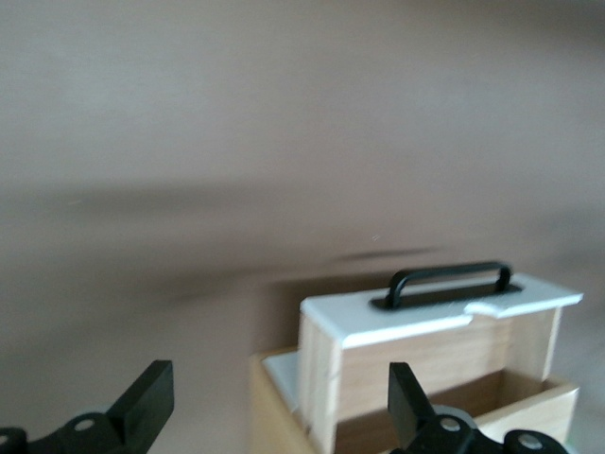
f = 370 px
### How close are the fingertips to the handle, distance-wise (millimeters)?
approx. 225 mm

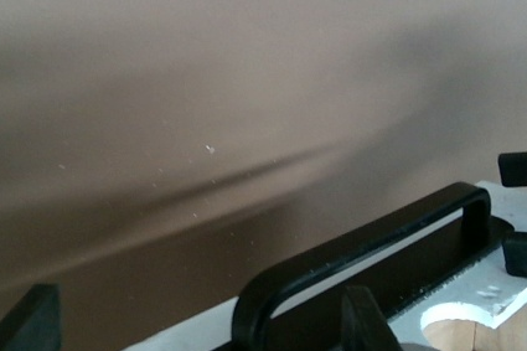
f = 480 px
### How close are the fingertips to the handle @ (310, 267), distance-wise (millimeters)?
approx. 55 mm

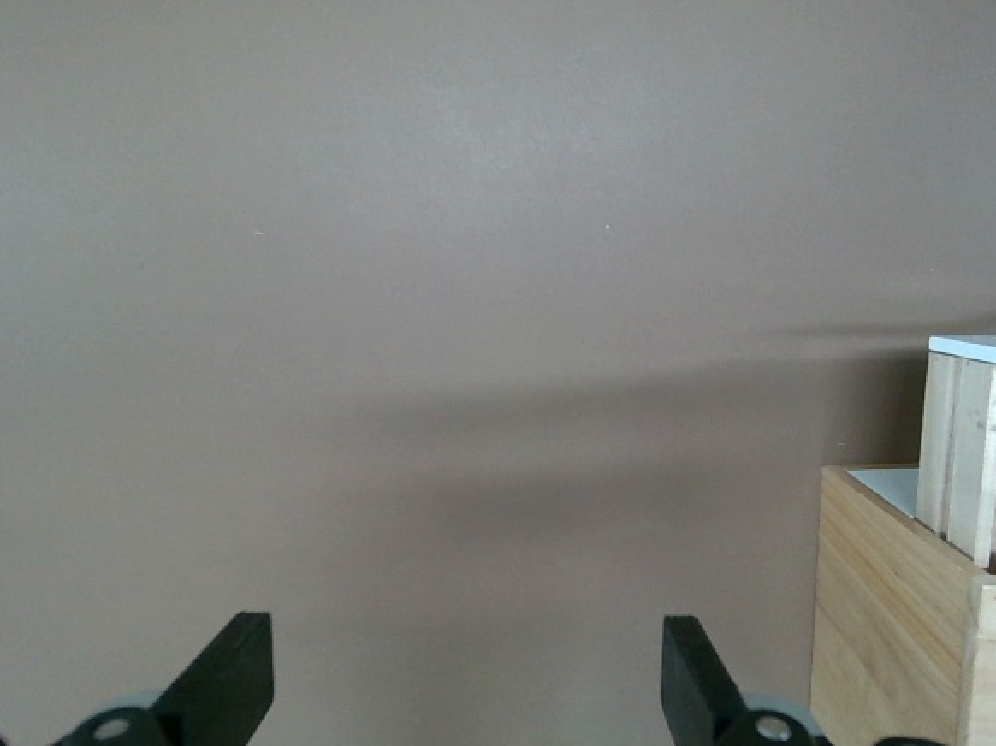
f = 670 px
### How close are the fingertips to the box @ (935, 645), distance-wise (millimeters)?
approx. 379 mm

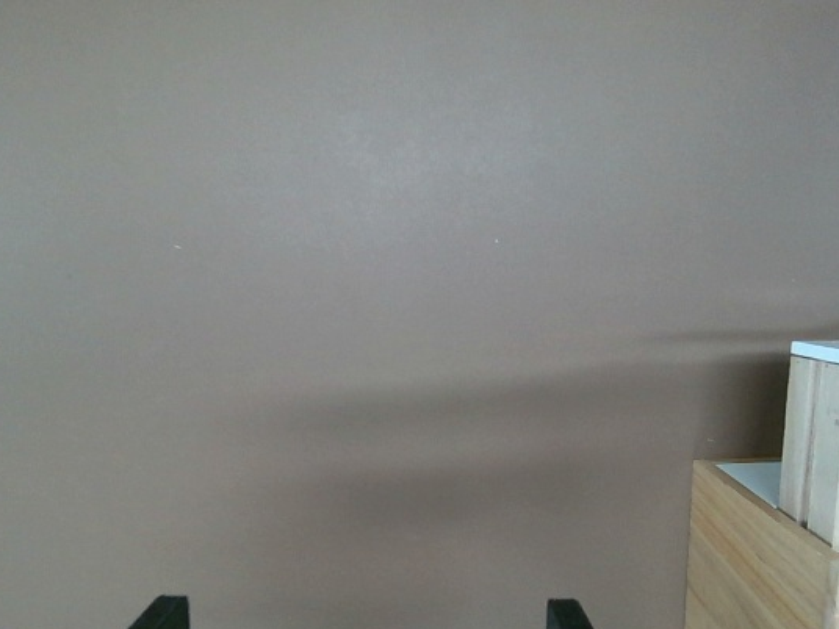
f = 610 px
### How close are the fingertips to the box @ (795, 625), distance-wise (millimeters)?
approx. 378 mm

